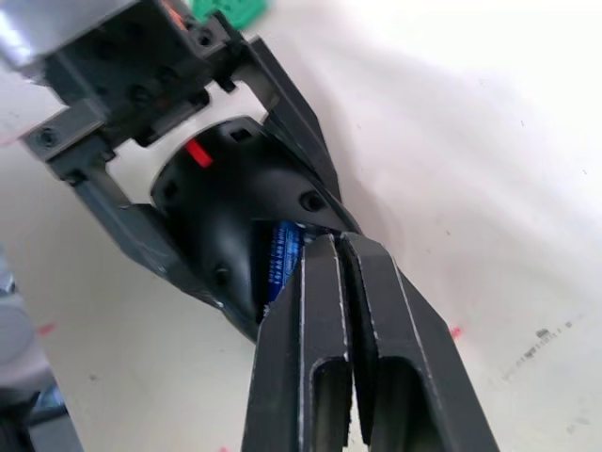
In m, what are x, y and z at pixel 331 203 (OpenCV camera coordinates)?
(0.012, -0.007, 0.139)

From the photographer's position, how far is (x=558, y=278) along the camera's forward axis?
13.7 cm

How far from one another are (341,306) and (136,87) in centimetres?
9.9

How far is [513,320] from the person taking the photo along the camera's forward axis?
0.441ft

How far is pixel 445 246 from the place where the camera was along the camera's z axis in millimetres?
148

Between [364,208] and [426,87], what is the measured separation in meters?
0.068

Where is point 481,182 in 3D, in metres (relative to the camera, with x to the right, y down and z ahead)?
(0.076, -0.017, 0.154)

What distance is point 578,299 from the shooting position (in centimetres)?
13.3

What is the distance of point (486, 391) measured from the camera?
128 millimetres

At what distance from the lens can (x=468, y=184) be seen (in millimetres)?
155

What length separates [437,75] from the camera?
175mm

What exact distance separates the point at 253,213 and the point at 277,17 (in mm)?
133

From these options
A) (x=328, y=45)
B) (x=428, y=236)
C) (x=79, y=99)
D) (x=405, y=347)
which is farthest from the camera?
(x=328, y=45)

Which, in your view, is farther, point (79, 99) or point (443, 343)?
point (79, 99)

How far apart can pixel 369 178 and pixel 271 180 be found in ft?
0.156

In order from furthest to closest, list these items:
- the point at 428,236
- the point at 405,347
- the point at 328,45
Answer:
the point at 328,45 → the point at 428,236 → the point at 405,347

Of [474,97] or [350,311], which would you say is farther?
[474,97]

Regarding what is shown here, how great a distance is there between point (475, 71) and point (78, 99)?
168 mm

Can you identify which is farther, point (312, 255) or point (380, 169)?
point (380, 169)

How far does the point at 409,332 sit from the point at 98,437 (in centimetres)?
14.4

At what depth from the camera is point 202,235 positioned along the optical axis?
13.9 centimetres

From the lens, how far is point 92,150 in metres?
0.126

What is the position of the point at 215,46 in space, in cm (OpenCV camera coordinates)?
(-3.0, -6.3, 13.0)
